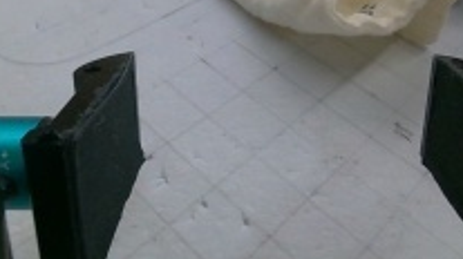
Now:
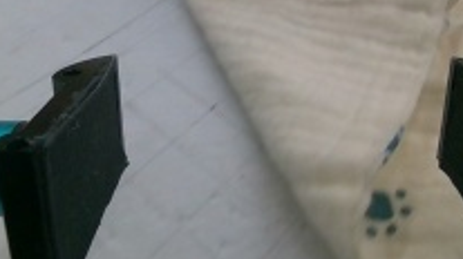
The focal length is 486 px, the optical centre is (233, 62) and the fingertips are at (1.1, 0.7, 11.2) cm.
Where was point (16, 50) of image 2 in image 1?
[103, 11]
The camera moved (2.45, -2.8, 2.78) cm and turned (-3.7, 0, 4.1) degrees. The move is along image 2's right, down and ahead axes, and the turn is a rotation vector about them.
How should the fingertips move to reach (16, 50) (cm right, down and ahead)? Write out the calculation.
Same point in image 1: (103, 11)
Lens distortion: small
Without the rotation = (103, 11) rotated by (3.7, 0, -4.1) degrees = (97, -11)
Parallax in x = 97 - 16 = 81 px
Pixels from centre = 97 - 233 = -136 px
Depth = (focal length · move right - pixels from centre · move ahead) / parallax = (486 · 2.45 - (-136) · 2.78) / 81 = (1190.7 - (-378.08)) / 81 = 1568.78 / 81 = 19.4 cm
Right of the camera = (x - centre x) · depth / focal length = (16 - 233) · 19.4 / 486 = -8.7 cm
Down from the camera = (y - centre y) · depth / focal length = (50 - 62) · 19.4 / 486 = -0.5 cm
From the fingertips = (right, down, depth) - fingertips = (-8.7, -0.5, 19.4) - (1.1, 0.7, 11.2) = (-9.8, -1.2, 8.2) cm
Between the fingers? no
